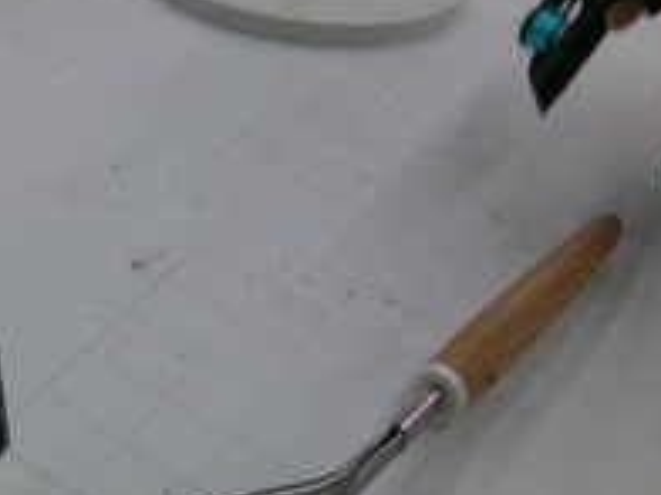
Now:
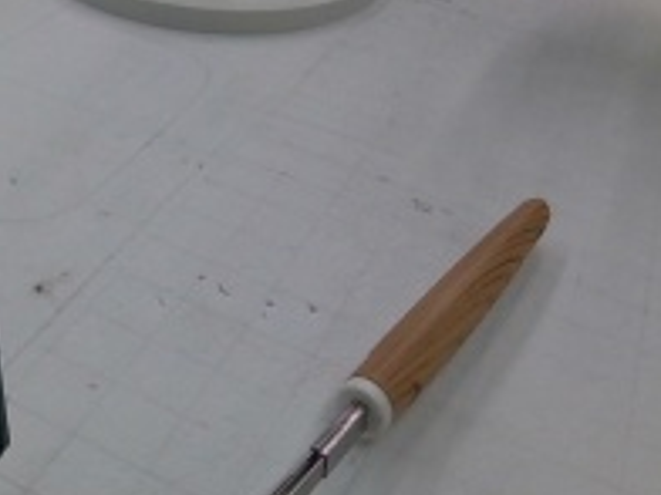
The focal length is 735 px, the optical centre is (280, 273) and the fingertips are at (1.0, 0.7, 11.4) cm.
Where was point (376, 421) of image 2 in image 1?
[451, 405]
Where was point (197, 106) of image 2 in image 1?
[283, 109]
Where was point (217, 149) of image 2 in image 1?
[302, 150]
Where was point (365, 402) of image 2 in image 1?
[443, 385]
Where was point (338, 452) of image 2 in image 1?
[415, 430]
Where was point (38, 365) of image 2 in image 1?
[135, 333]
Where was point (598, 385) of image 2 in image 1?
out of view
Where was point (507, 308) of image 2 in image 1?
[577, 313]
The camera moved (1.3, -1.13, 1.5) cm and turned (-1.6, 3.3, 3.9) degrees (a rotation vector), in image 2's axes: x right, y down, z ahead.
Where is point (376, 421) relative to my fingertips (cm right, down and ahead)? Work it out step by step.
Match in image 1: (451, 405)
Lens distortion: small
With the camera's turn undone = (451, 405) rotated by (1.6, -3.3, -3.9) degrees = (414, 372)
Shift in y = 372 - 421 = -49 px
Pixels from centre = 372 - 273 = 99 px
Depth = (focal length * move down - pixels from centre * move ahead) / shift = (735 * (-1.13) - 99 * 1.5) / (-49) = (-830.55 - 148.5) / (-49) = -979.05 / (-49) = 20.0 cm
Right of the camera = (x - centre x) * depth / focal length = (376 - 280) * 20.0 / 735 = 2.6 cm
Down from the camera = (y - centre y) * depth / focal length = (421 - 273) * 20.0 / 735 = 4.0 cm
From the fingertips = (right, down, depth) - fingertips = (2.6, 4.0, 20.0) - (1.0, 0.7, 11.4) = (1.6, 3.3, 8.6) cm
Would the fingertips close on that exact spot? no
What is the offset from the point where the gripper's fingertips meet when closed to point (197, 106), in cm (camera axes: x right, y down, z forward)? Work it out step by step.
Match in image 1: (283, 109)
Lens distortion: small
With the camera's turn undone = (283, 109) rotated by (1.6, -3.3, -3.9) degrees = (229, 89)
Shift in x = 229 - 197 = 32 px
Pixels from centre = 229 - 280 = -51 px
Depth = (focal length * move right - pixels from centre * move ahead) / shift = (735 * 1.3 - (-51) * 1.5) / 32 = (955.5 - (-76.5)) / 32 = 1032 / 32 = 32.2 cm
Right of the camera = (x - centre x) * depth / focal length = (197 - 280) * 32.2 / 735 = -3.6 cm
Down from the camera = (y - centre y) * depth / focal length = (106 - 273) * 32.2 / 735 = -7.3 cm
From the fingertips = (right, down, depth) - fingertips = (-3.6, -7.3, 32.2) - (1.0, 0.7, 11.4) = (-4.6, -8.0, 20.8) cm
Would the fingertips close on that exact spot? no
